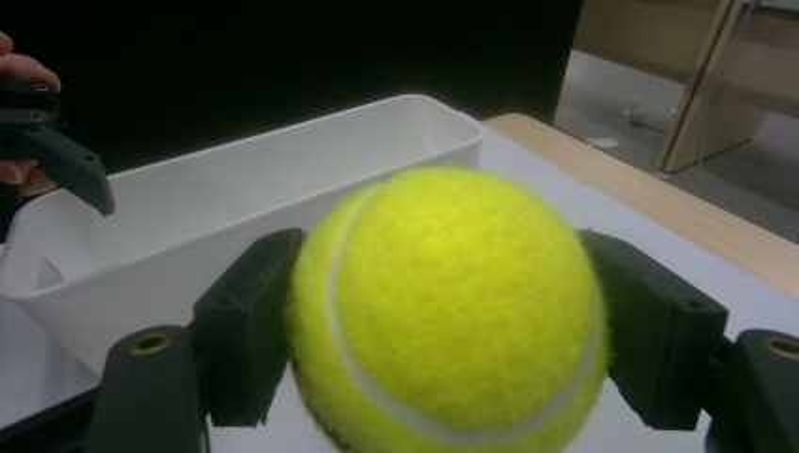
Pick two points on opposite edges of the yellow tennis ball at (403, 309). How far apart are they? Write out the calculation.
Physical span ≈ 6.1 cm
Opposite edges: (287, 309), (603, 309)
Span in the image = 603 − 287 = 316 px
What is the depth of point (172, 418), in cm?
4.7
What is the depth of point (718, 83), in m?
1.380
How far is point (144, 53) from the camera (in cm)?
85.4
